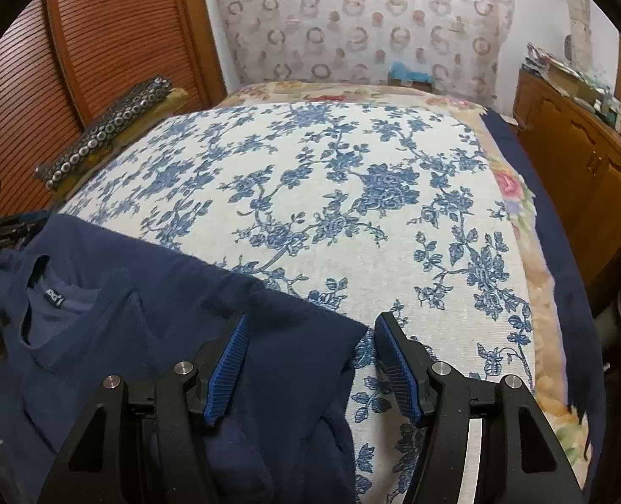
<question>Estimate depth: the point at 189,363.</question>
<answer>The camera is separated from the point at 189,363 by 0.075 meters.</answer>
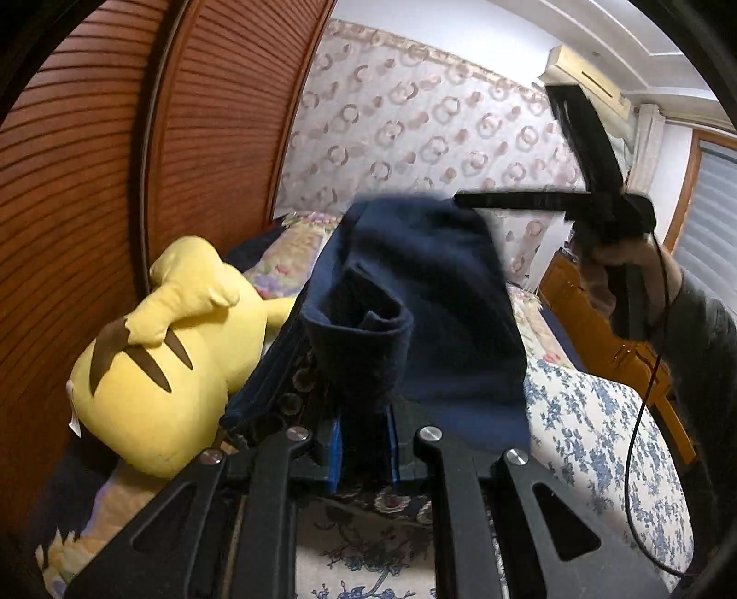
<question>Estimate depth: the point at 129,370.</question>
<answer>The camera is separated from the point at 129,370 by 0.226 meters.</answer>
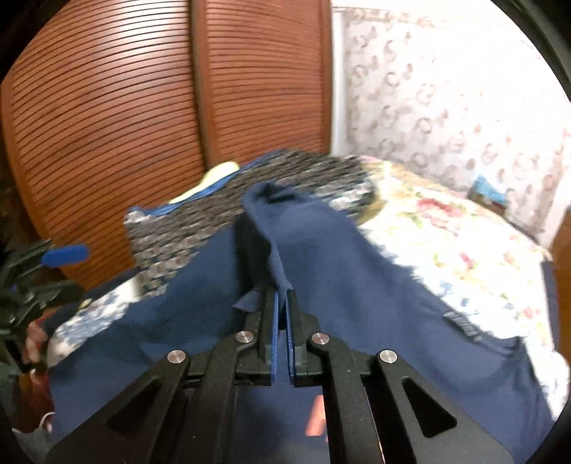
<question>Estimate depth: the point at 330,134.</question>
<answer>The camera is separated from the point at 330,134 by 1.169 meters.</answer>
